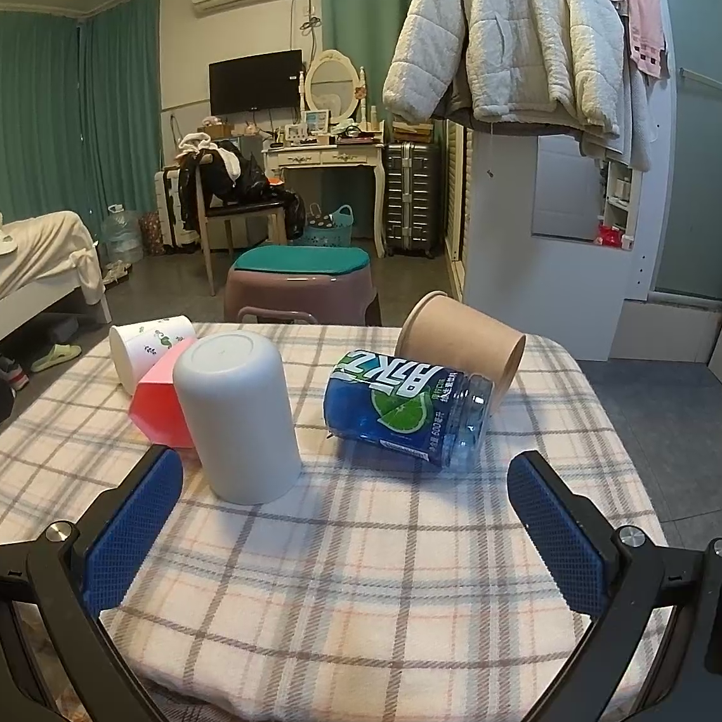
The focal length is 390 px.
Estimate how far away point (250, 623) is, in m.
0.17
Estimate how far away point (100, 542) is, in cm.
6.0
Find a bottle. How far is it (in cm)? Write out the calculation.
Location: (422, 410)
Edges: (326, 390), (483, 426)
Size in pixels = √((483 − 326)² + (426 − 390)²) = 161 px
True size ≈ 10.9 cm
Depth = focal length × true size ÷ size in pixels = 390 × 10.9 ÷ 161 = 26.4 cm
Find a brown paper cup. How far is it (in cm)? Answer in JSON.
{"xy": [443, 332], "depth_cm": 30.3}
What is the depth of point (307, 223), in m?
1.95
